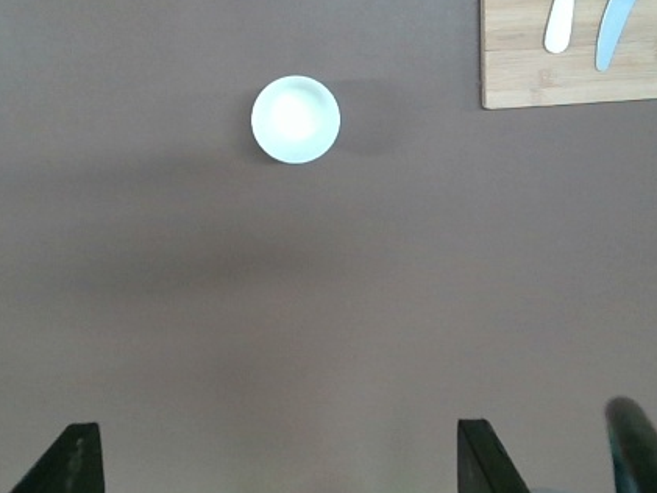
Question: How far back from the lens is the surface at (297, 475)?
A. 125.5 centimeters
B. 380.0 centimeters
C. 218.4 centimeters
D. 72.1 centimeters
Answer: D

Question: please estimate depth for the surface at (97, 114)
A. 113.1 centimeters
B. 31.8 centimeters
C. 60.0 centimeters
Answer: C

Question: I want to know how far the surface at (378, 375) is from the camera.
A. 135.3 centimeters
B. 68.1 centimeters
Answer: B

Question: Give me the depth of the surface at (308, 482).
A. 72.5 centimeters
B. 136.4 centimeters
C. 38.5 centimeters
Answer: A

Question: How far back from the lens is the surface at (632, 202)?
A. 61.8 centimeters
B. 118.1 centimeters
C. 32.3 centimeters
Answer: A

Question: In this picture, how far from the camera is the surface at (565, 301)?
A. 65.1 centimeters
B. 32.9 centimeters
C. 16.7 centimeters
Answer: A

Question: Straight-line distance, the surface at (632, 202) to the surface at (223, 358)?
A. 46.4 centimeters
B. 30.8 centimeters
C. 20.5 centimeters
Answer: A

